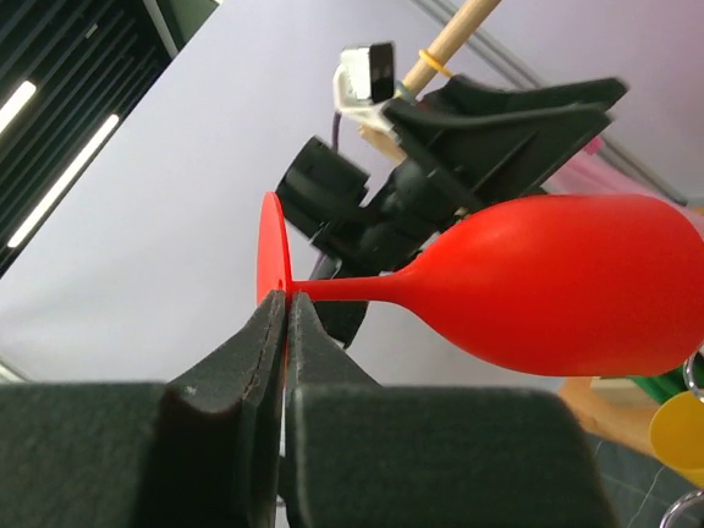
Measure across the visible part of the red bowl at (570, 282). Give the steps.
True span ≈ 4.8 cm
Opposite edges: (479, 357), (480, 210)
Apparent span = √((480 − 479)² + (357 − 210)²) = 147 px
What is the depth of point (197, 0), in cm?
222.2
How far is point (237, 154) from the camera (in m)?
0.875
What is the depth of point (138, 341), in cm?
85.3
